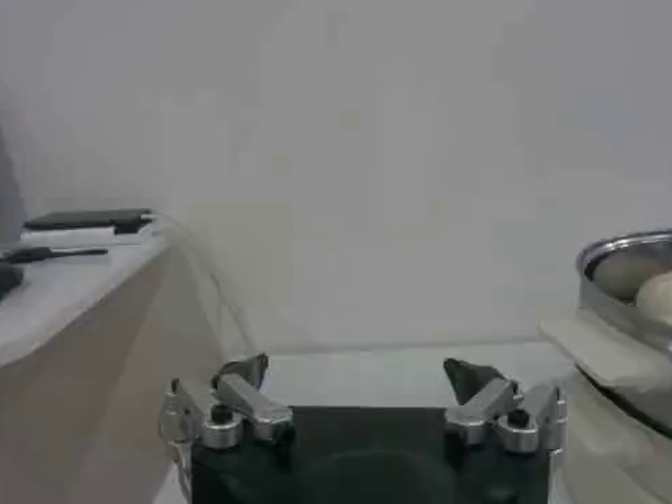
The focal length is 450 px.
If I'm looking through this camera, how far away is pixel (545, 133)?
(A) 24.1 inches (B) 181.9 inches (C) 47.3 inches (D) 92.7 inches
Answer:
(A) 24.1 inches
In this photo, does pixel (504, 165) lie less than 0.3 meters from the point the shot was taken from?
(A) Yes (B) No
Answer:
(B) No
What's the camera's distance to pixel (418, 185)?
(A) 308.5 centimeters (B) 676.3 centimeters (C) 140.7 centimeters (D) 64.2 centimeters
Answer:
(D) 64.2 centimeters
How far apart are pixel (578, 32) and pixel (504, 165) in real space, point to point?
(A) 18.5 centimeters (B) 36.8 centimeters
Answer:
(A) 18.5 centimeters
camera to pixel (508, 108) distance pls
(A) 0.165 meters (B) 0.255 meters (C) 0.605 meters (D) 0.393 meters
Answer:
(C) 0.605 meters
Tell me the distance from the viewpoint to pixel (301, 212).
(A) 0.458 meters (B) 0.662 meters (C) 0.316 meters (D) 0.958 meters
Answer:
(B) 0.662 meters
